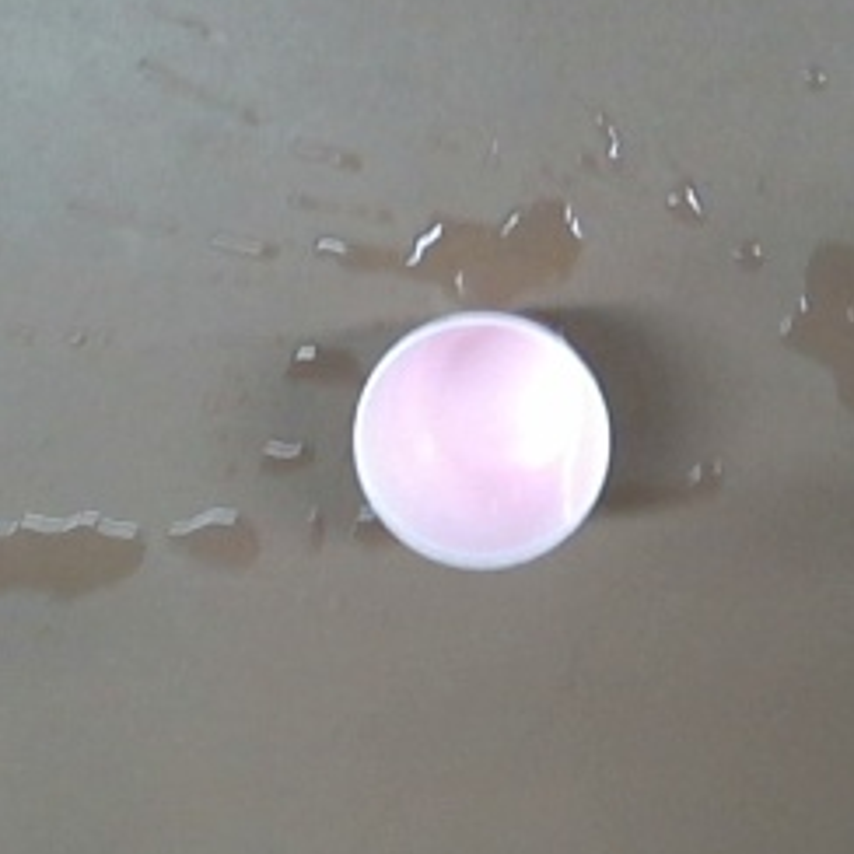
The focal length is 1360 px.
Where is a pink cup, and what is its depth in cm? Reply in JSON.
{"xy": [484, 442], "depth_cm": 43.3}
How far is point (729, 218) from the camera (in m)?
0.468
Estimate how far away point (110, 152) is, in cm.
47.3
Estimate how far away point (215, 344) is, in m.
0.490
